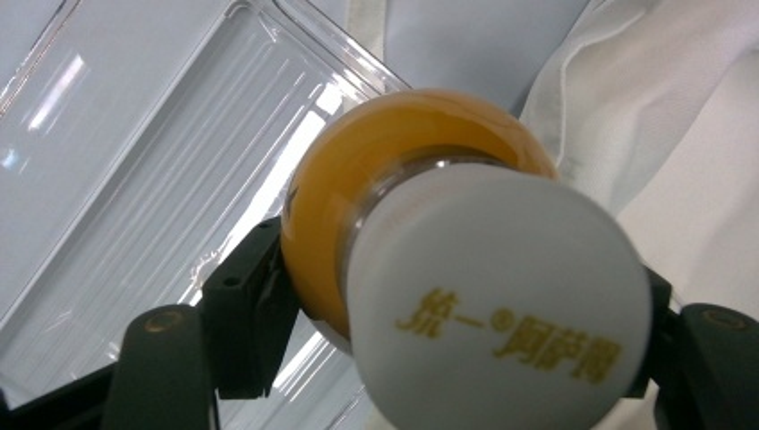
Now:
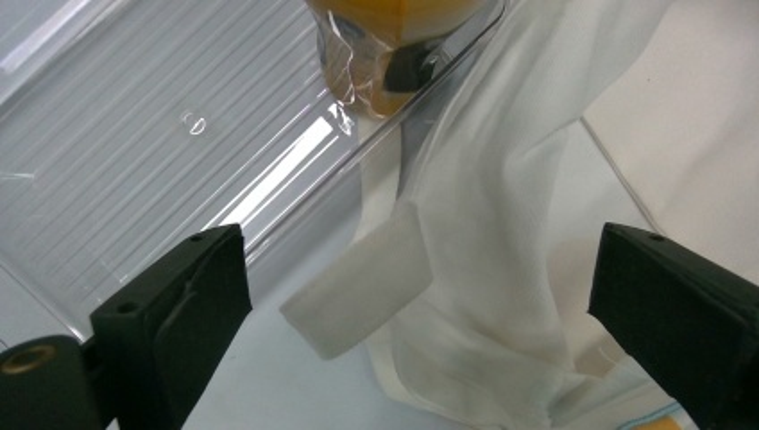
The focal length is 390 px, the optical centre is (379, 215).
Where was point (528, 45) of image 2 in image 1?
hidden
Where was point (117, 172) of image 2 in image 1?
hidden
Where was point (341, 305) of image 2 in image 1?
out of view
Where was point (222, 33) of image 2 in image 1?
[227, 183]
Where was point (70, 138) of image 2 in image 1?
[103, 304]
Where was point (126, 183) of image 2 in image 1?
hidden
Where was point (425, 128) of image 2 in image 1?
hidden
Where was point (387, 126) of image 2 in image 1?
hidden
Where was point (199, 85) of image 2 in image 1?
[214, 236]
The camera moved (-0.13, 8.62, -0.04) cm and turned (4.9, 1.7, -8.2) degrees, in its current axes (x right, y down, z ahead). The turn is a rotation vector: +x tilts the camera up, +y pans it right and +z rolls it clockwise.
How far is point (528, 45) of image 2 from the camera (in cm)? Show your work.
Same point in image 1: hidden, so can't triangulate
Depth by eye ≈ 15.3 cm
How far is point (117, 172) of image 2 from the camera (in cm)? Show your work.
Same point in image 1: hidden, so can't triangulate
Depth by eye ≈ 21.0 cm
